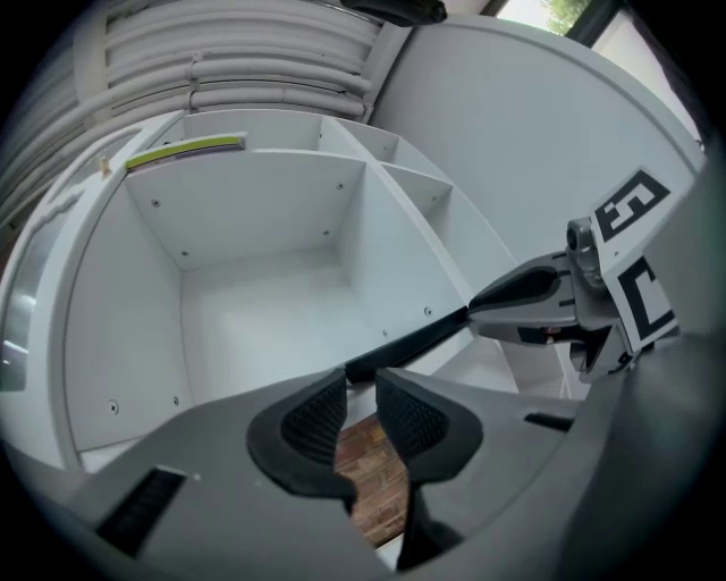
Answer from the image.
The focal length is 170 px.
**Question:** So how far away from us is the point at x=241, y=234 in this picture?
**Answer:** Looks like 28.7cm.

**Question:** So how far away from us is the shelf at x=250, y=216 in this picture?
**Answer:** Looks like 26.4cm.

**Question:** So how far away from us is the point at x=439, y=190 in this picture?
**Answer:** Looks like 40.6cm.

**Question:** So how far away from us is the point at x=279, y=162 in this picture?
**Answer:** Looks like 20.8cm.

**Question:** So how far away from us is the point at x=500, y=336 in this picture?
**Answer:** Looks like 12.3cm.

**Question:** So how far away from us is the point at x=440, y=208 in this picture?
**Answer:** Looks like 46.0cm.

